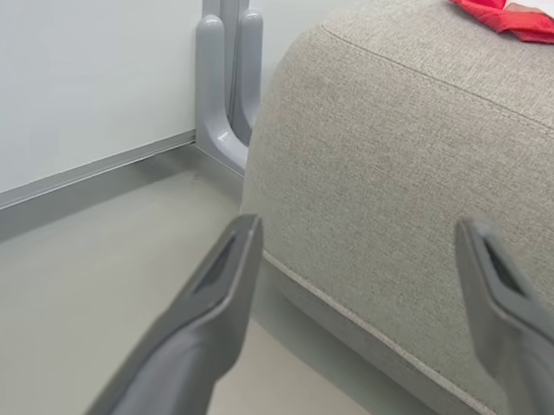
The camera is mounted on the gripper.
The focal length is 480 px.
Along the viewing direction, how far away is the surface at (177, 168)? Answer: 29.7 inches
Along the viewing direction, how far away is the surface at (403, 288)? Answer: 14.1 inches
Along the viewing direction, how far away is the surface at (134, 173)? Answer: 28.7 inches
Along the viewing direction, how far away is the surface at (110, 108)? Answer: 23.4 inches
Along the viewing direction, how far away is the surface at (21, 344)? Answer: 19.4 inches
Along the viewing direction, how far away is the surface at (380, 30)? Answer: 14.2 inches
